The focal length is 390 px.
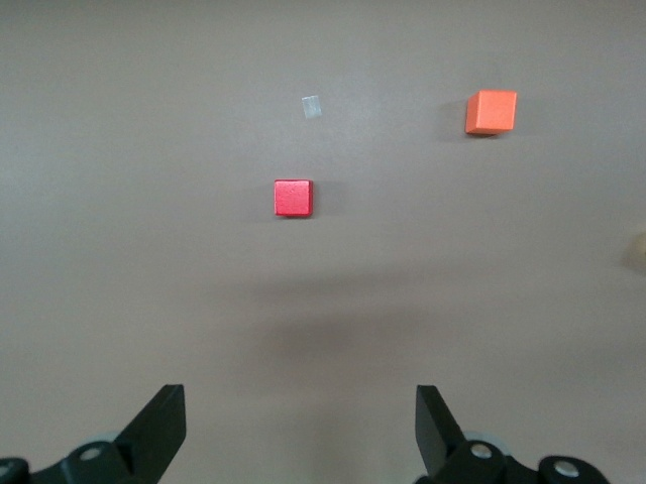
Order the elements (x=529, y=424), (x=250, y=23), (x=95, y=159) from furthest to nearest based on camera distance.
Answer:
(x=529, y=424) > (x=95, y=159) > (x=250, y=23)

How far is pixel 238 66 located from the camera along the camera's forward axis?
55.4 centimetres

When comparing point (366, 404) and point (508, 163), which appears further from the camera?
point (366, 404)

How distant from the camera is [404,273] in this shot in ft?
1.962

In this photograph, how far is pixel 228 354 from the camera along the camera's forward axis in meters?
0.626

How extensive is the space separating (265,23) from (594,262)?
59.7 cm

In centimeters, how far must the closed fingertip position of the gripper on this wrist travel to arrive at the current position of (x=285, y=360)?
48.0

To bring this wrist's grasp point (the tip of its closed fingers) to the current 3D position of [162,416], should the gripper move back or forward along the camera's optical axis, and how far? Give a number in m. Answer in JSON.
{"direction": "back", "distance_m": 0.034}

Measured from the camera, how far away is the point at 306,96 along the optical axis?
21.98 inches

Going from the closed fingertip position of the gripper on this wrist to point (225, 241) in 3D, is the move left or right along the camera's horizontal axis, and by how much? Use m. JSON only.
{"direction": "left", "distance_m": 0.143}

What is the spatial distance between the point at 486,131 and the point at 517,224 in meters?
0.150

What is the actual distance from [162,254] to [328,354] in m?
0.303

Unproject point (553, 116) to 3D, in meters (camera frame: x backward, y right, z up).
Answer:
(-0.555, 0.325, 0.186)

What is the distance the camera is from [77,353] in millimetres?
633

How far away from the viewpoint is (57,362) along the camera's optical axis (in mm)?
636

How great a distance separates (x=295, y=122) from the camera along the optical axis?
56.5cm

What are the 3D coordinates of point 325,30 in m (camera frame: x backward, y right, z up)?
(-0.543, -0.001, 0.301)

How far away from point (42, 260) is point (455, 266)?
64.1cm

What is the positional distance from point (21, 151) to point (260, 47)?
15.38 inches

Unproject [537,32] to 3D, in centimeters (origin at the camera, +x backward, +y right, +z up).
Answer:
(-53.7, 29.3, 29.6)

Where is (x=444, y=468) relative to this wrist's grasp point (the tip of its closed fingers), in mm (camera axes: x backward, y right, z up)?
(64, 41, 5)

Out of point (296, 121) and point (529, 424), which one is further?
point (529, 424)

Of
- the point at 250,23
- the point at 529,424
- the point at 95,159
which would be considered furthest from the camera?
the point at 529,424

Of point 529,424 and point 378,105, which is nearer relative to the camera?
point 378,105

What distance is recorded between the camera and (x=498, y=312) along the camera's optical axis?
605mm

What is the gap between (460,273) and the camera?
1.955 feet

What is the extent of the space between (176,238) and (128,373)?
9.57 inches
